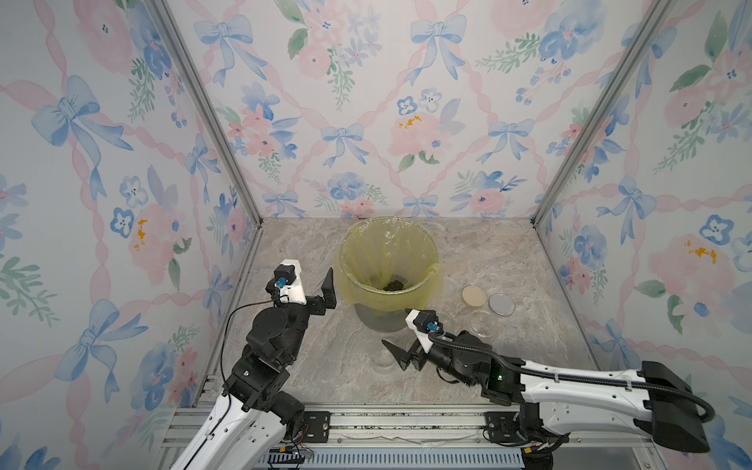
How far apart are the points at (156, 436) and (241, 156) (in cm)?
85.1
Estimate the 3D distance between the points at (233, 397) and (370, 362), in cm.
46.2
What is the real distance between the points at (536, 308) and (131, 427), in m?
1.141
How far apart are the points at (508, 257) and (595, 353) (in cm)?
40.8
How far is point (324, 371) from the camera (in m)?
0.853
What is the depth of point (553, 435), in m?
0.628
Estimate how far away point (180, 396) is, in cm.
80.4
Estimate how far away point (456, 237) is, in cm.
118.2
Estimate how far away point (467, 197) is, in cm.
119.7
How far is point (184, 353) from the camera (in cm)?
80.9
